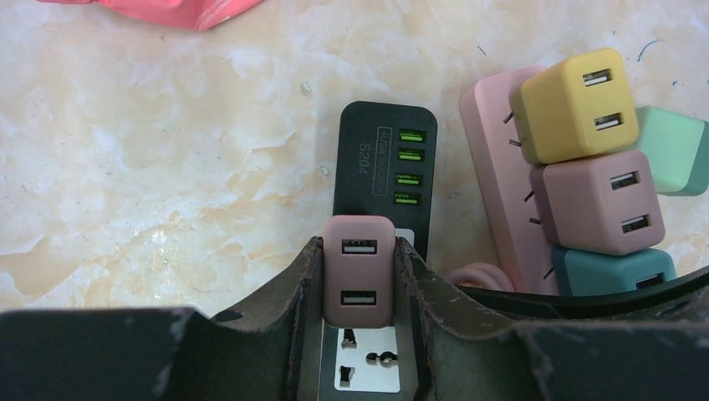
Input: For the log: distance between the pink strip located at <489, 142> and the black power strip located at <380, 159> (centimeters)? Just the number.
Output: 5.6
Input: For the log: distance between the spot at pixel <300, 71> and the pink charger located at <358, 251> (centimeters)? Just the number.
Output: 12.0
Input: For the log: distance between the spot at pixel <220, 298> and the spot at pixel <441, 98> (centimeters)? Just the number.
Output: 16.8
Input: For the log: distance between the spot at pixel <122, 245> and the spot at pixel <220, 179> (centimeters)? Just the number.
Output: 6.5
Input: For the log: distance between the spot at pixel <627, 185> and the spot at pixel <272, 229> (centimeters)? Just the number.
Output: 16.6
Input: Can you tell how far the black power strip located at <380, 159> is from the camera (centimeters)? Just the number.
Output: 17.3
